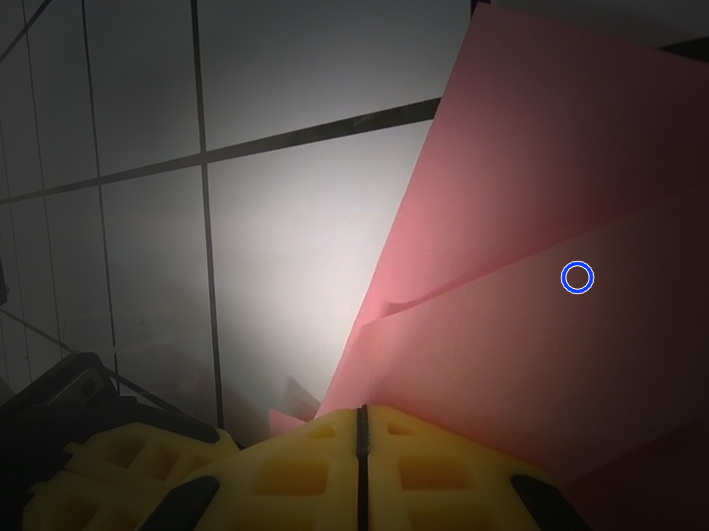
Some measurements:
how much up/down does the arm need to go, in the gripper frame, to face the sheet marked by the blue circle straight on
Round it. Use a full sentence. According to the wrist camera, the sheet marked by the blue circle sits relative to the claw's center line at 4 cm up.
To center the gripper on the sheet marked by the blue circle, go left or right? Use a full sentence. From the hand's current position, the sheet marked by the blue circle is to the right.
